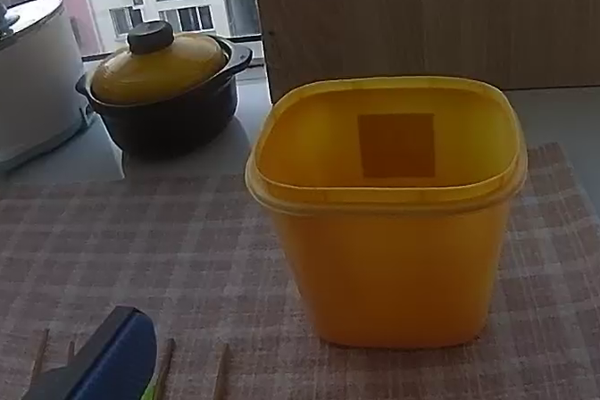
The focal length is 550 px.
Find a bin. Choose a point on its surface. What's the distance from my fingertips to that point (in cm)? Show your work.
Where the fingertips would meet: pixel (382, 303), depth ≈ 12.9 cm
Bin: pixel (387, 210), depth ≈ 25.3 cm
Ahead = object depth - fingertip depth = 25.3 - 12.9 = 12.4 cm
Right of the fingertips ≈ 0.3 cm
Down from the fingertips ≈ -1.0 cm
Straight-line distance = sqrt(ahead^2 + right^2 + down^2) = sqrt(12.4^2 + 0.3^2 + (-1.0)^2) = 12.4 cm
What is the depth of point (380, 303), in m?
0.31
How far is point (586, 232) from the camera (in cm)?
41.1
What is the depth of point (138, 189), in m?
0.50
